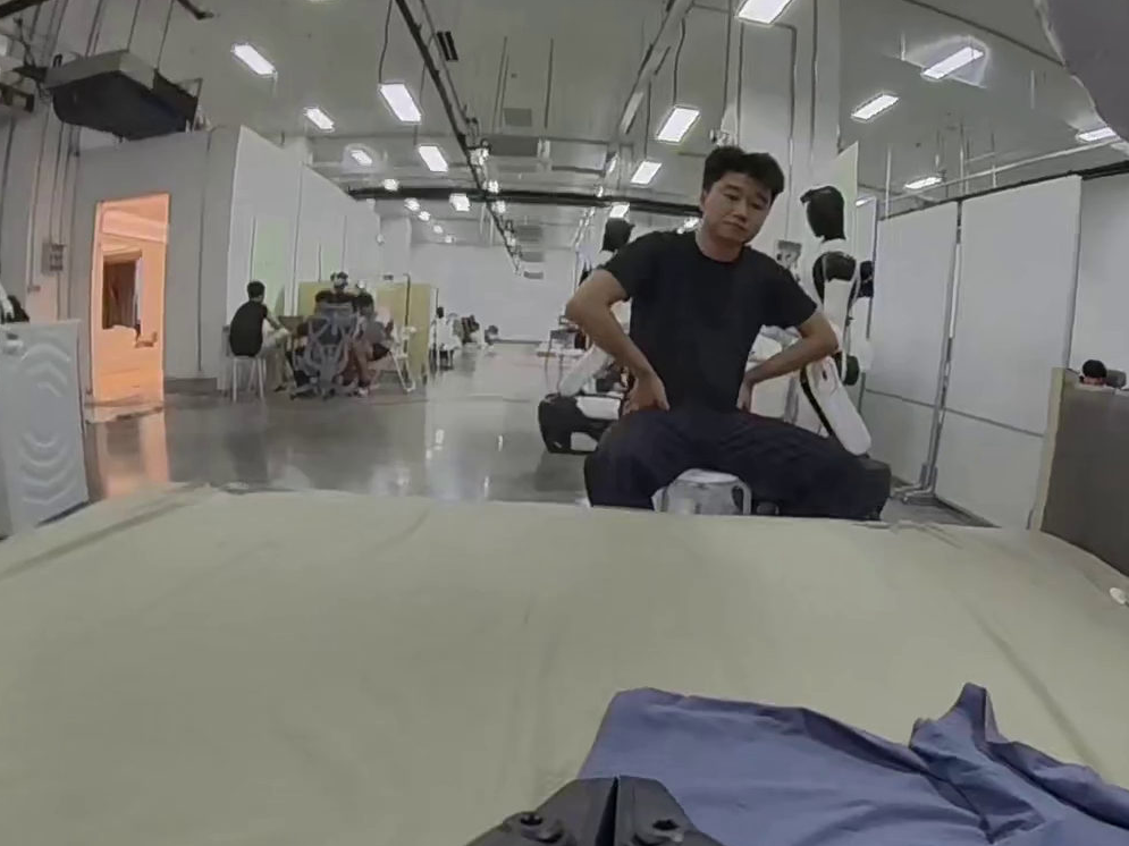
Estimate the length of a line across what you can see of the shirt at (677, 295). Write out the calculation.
True size ≈ 42.7 cm
Edge pixels: (621, 250), (748, 354)
Size in pixels = √((748 - 621)² + (354 - 250)²) = 164 px
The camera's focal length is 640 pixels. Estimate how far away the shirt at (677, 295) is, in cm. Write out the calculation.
Depth = focal length × true size / size in pixels = 640 × 42.7 / 164 = 166.6 cm
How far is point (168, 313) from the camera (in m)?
5.81
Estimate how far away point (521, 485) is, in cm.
348.0
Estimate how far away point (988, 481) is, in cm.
299.8
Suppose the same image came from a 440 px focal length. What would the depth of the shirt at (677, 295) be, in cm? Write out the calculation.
Depth = focal length × true size / size in pixels = 440 × 42.7 / 164 = 114.6 cm
